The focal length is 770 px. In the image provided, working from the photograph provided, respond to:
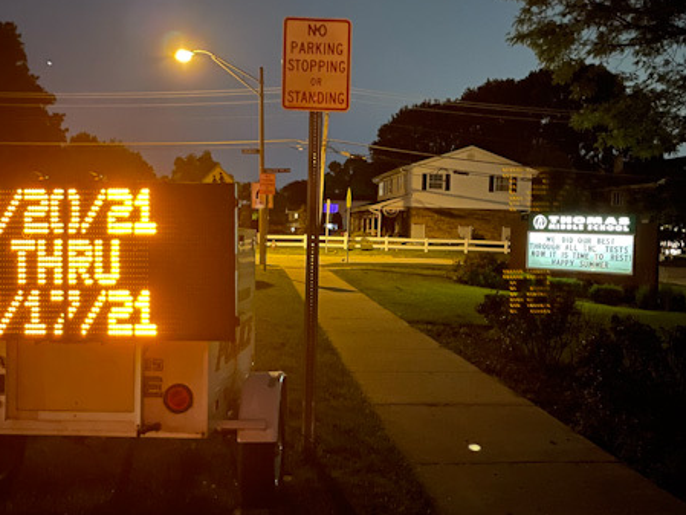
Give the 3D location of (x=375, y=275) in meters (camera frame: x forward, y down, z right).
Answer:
(26.00, 0.62, 1.08)

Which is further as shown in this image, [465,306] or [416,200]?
[416,200]

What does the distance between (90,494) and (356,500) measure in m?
1.72

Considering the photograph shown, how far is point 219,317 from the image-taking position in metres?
3.89

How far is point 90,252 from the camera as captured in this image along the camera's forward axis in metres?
3.89

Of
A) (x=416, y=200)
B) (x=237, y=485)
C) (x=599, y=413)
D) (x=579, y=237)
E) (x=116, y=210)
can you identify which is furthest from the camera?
(x=416, y=200)

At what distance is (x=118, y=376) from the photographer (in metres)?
4.16

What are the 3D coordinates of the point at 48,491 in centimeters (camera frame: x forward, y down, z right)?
(502, 154, -194)

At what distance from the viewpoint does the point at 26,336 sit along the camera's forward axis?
12.8 feet

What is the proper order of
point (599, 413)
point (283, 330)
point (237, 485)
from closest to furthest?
point (237, 485) < point (599, 413) < point (283, 330)

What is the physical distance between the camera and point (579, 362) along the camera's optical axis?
8.16 m

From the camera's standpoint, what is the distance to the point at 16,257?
3.89 metres

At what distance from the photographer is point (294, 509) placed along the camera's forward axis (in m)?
4.77

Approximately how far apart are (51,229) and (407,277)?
22.1 m

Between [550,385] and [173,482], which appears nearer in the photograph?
[173,482]

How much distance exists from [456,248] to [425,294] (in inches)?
1160

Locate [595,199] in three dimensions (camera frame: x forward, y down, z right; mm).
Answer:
(45775, -3446, 14931)

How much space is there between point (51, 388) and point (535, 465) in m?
3.46

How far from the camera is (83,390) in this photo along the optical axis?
4153 millimetres

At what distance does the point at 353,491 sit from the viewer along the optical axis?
16.8 feet

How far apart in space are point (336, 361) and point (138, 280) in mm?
6202

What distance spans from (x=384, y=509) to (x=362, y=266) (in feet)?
86.4

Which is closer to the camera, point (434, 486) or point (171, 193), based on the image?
point (171, 193)
